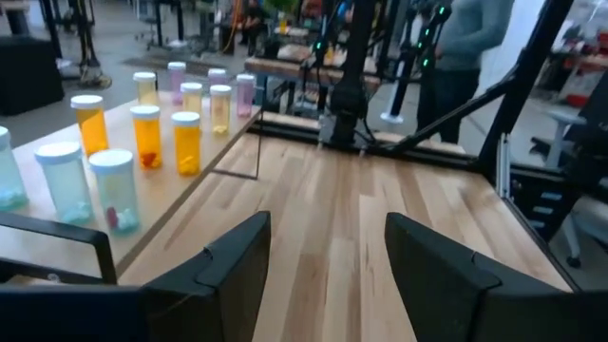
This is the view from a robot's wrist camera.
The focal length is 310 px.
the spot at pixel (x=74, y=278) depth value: 8 inches.
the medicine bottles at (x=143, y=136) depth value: 12 inches.
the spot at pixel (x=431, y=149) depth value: 31 inches.
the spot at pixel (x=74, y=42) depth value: 153 inches.
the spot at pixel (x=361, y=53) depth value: 27 inches.
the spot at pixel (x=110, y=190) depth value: 8 inches.
